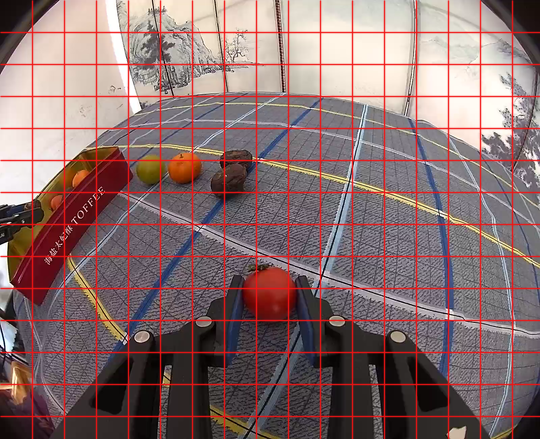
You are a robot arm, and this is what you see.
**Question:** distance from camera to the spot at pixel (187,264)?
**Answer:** Roughly 145 mm.

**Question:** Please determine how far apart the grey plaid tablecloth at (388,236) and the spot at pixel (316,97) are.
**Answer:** Roughly 414 mm.

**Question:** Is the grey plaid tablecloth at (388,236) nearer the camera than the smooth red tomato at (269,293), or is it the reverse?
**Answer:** The smooth red tomato.

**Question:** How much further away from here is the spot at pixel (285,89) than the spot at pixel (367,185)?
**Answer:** Roughly 525 mm.

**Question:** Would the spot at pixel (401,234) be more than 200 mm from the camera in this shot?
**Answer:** No.

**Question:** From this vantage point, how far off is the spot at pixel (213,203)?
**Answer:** Roughly 186 mm.

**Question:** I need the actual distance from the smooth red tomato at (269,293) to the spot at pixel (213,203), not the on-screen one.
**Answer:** Roughly 116 mm.

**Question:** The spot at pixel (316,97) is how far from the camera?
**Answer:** Roughly 411 mm.

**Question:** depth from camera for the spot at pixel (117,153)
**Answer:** Roughly 205 mm.

